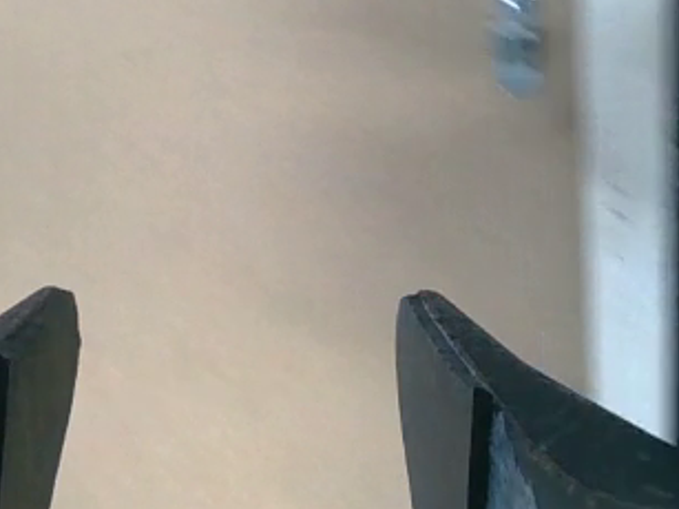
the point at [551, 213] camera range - 201 millimetres
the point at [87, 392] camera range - 316 millimetres
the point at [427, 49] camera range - 202 millimetres
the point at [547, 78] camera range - 190 millimetres
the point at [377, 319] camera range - 237 millimetres
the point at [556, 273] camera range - 206 millimetres
